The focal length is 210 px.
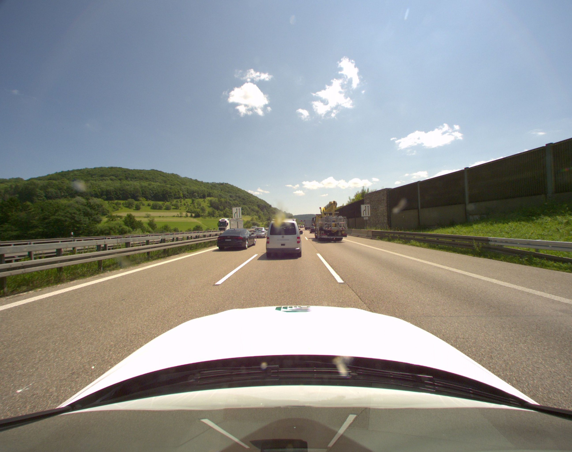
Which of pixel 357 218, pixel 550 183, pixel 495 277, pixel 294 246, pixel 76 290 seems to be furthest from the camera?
pixel 357 218

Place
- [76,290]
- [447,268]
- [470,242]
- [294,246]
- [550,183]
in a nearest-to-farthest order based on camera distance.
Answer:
1. [76,290]
2. [447,268]
3. [294,246]
4. [470,242]
5. [550,183]

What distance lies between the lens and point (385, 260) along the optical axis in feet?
29.3

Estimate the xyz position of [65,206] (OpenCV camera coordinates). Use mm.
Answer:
(-81865, -6751, 78070)

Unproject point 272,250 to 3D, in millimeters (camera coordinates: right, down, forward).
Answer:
(-814, 1153, 9770)

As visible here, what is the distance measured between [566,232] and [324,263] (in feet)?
36.6

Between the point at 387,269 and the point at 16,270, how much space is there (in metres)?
10.2

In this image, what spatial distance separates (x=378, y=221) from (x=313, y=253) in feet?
67.5

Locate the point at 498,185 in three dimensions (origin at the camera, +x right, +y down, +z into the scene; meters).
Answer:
(14.54, -2.71, 14.95)

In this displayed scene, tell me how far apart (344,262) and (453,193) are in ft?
52.5

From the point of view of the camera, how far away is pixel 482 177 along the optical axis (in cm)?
1603

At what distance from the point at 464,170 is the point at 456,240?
8884mm

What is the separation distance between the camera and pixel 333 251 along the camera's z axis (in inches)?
481

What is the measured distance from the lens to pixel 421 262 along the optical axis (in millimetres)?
8360

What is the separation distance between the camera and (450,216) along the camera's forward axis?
18850mm

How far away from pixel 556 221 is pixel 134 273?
18598 millimetres

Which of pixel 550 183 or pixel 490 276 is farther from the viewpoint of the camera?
pixel 550 183

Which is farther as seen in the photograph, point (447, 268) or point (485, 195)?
point (485, 195)

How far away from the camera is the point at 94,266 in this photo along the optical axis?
26.6 ft

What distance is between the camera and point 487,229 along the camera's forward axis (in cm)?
1317

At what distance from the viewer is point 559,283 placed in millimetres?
5230

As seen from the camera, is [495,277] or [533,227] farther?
[533,227]

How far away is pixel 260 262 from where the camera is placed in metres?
8.87
